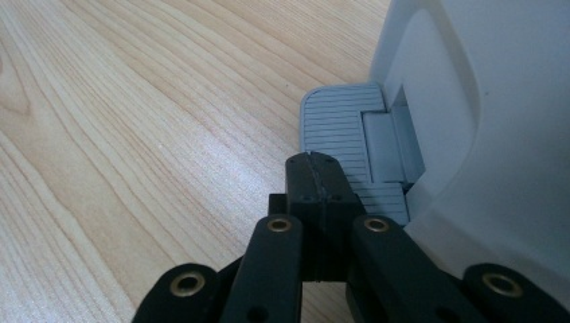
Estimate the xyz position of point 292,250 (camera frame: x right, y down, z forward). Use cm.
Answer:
(0.2, 1.9, 6.1)

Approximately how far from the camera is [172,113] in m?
0.148

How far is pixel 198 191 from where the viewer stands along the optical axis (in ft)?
0.413

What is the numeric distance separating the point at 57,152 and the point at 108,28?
93 mm

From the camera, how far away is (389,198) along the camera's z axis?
0.308 ft

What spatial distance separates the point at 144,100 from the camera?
152 millimetres

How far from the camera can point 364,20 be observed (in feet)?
0.631

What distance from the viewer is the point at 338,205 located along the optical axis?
0.075 meters

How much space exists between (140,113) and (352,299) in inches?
5.16

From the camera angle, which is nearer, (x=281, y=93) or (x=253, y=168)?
(x=253, y=168)

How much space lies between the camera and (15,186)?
12.5 cm

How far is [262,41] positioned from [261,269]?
0.510 ft

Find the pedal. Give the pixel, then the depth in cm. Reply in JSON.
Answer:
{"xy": [336, 121], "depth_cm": 11.1}

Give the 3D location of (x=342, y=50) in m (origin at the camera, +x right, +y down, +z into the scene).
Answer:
(0.035, -0.067, 0.176)

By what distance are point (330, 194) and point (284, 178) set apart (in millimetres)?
53

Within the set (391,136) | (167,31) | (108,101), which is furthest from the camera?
(167,31)

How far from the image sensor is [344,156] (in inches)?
4.01

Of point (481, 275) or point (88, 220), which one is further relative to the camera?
point (88, 220)
